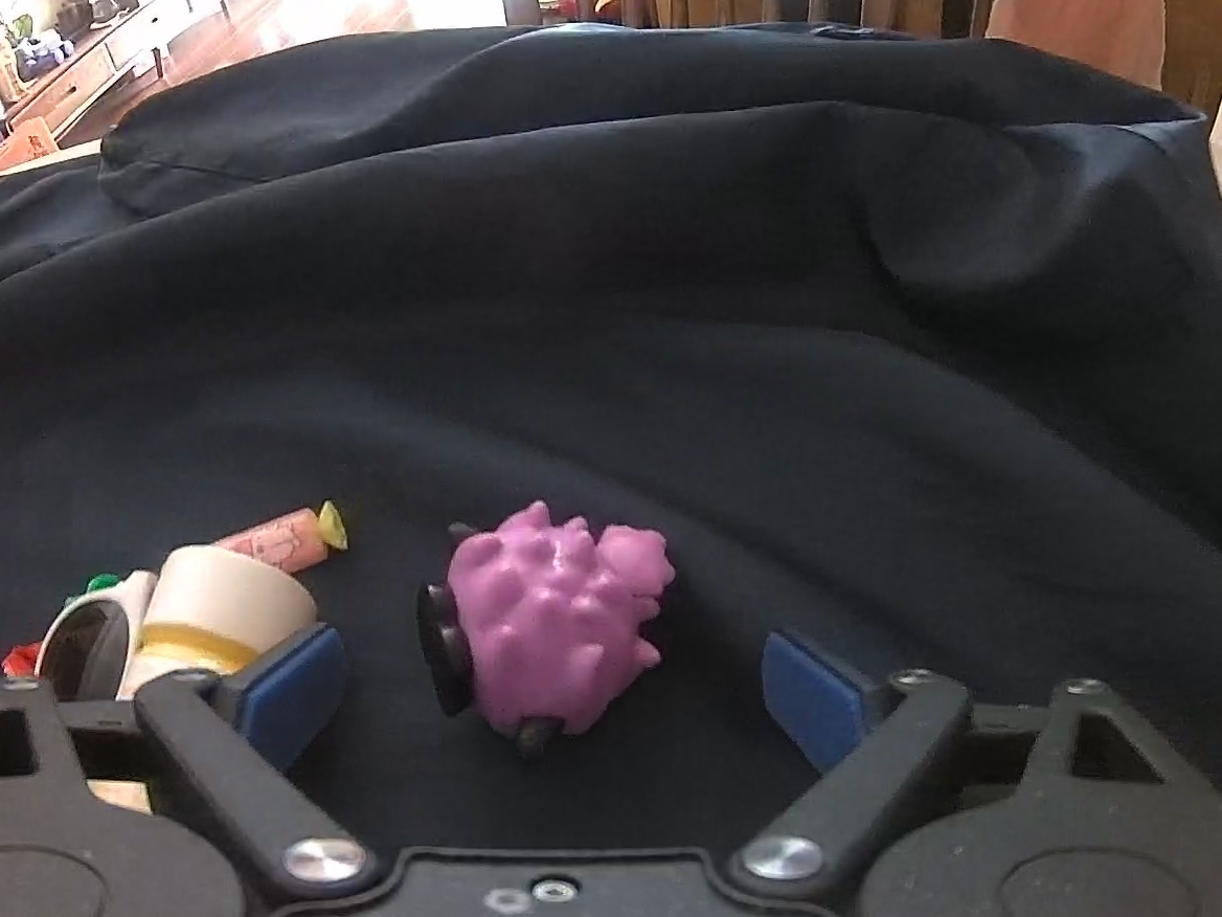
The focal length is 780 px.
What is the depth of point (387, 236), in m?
0.254
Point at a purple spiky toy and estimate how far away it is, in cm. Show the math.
Position in the image: (557, 620)
Endpoints: (434, 676), (670, 566)
Size in pixels = sqrt((670 - 434)**2 + (676 - 566)**2) = 260 px
Real size ~ 5.8 cm
Depth = focal length * real size / size in pixels = 780 * 5.8 / 260 = 17.4 cm
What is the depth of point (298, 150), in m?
0.308
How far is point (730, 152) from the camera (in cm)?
23.6
